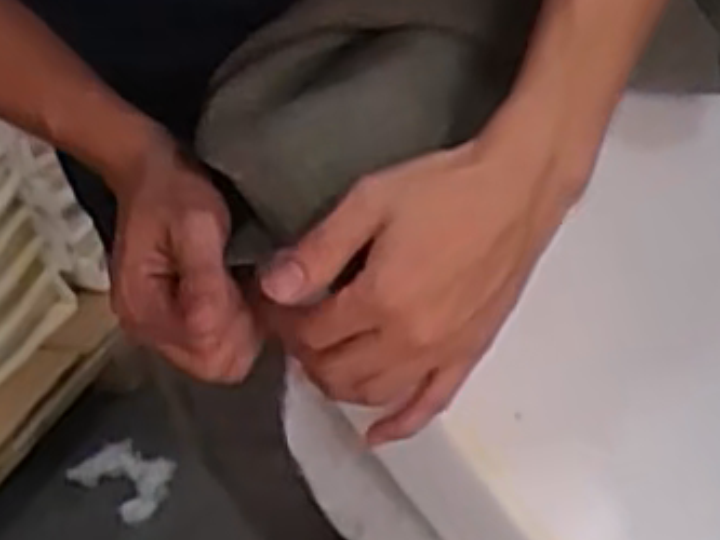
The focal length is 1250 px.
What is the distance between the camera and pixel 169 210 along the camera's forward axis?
1.950 feet

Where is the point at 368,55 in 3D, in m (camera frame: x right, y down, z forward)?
(0.005, -0.105, 0.615)

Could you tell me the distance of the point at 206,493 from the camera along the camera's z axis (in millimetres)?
1776

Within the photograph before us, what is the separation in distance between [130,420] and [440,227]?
145.2 cm

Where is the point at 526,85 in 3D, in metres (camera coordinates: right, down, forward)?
(0.074, -0.081, 0.546)

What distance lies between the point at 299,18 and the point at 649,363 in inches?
10.87

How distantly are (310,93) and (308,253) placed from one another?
9.7 centimetres

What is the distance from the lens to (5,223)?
74.16 inches

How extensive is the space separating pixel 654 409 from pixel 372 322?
23.0 cm

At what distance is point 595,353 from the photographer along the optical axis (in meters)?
0.667

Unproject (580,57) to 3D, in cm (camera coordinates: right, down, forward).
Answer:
(9.7, -9.4, 54.4)

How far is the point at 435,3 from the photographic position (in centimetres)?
63.9

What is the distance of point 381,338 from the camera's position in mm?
552

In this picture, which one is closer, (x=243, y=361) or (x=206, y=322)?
(x=206, y=322)

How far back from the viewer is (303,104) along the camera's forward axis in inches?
23.51

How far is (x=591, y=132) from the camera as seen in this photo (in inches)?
22.39

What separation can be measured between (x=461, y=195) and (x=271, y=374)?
332mm

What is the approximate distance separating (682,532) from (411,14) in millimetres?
336

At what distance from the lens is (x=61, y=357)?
1947 mm
